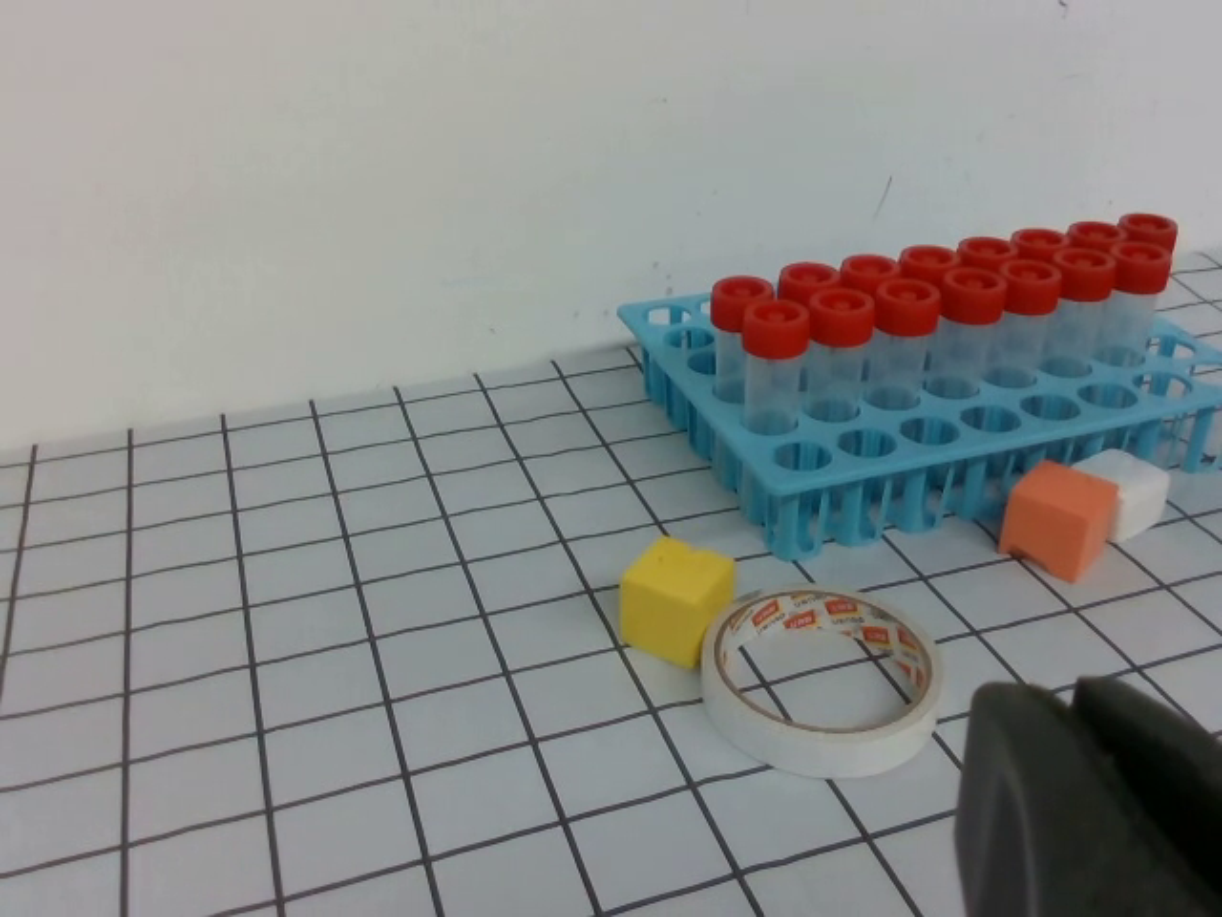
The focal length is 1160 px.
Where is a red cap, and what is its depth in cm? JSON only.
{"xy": [905, 304], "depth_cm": 51.8}
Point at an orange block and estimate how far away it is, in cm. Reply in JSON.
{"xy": [1062, 507], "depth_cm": 50.7}
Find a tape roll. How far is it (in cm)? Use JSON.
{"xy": [804, 749], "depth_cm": 42.0}
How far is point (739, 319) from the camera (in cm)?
53.5
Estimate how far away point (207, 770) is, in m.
0.426
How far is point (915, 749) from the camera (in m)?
0.432
